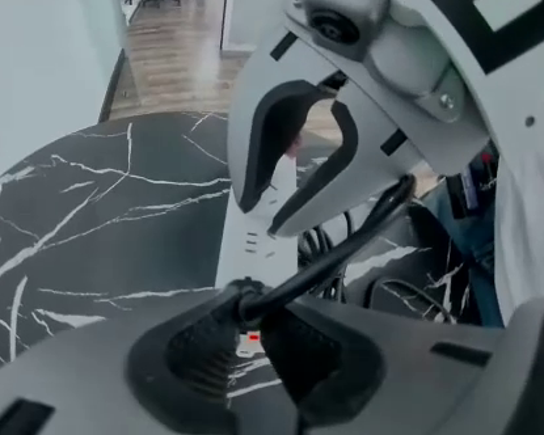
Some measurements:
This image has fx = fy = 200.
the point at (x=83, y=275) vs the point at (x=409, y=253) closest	The point at (x=83, y=275).
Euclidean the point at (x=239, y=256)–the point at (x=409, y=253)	20.2 cm.
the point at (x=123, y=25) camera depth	94.7 cm.
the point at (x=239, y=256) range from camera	13.6 cm.
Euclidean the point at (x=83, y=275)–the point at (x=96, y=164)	11.1 cm.
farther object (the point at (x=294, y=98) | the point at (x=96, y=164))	The point at (x=96, y=164).
